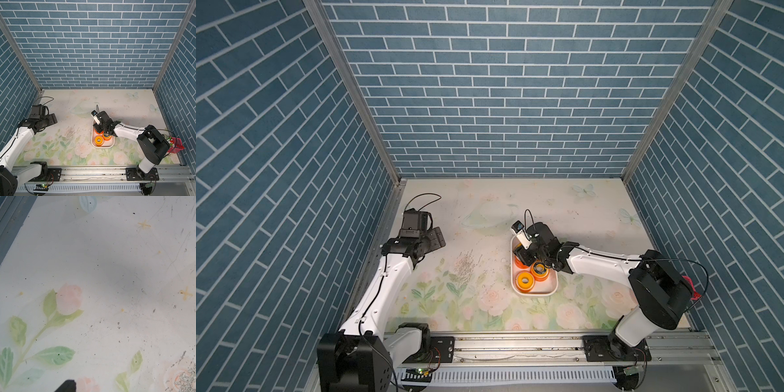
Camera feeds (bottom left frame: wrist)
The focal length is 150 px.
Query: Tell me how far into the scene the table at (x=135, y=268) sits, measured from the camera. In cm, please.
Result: Somewhere near 25.0 centimetres.
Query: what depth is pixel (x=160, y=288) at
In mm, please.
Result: I'd estimate 238 millimetres.
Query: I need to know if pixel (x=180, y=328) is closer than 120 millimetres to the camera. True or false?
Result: False
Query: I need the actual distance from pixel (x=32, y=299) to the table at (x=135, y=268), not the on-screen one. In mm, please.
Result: Approximately 167 millimetres.
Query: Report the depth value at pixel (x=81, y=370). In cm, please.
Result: Approximately 23.3 centimetres.
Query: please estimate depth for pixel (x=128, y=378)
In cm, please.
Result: Somewhere near 22.2 centimetres.
